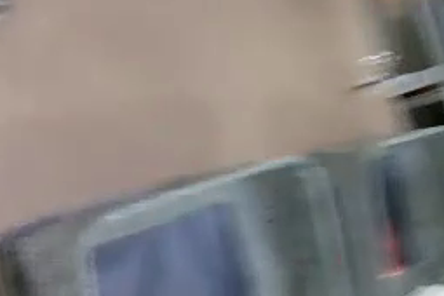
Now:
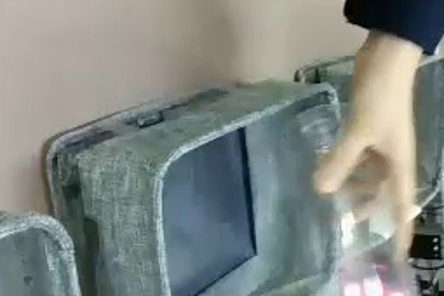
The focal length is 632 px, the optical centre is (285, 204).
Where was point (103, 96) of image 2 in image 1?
[55, 191]
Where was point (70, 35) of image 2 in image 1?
[12, 132]
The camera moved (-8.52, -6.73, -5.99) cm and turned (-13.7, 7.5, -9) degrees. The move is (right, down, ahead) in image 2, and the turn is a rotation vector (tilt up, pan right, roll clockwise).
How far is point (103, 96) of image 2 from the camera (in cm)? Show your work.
In image 1: (55, 191)
Lens distortion: too large to triangulate
Depth by eye ≈ 50.3 cm
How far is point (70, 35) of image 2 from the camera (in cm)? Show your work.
In image 1: (12, 132)
Lens distortion: too large to triangulate
Depth by eye ≈ 46.5 cm
